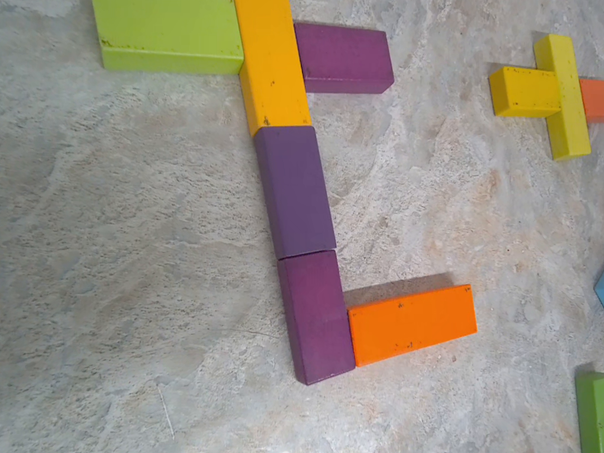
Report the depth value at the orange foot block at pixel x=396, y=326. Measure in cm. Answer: That's 20.0cm.
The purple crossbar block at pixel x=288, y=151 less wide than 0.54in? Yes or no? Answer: no
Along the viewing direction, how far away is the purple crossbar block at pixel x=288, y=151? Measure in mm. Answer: Roughly 181mm from the viewpoint.
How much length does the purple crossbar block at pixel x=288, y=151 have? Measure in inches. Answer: close to 2.3in
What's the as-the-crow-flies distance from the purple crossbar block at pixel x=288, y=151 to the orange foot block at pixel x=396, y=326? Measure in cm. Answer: 10.1cm
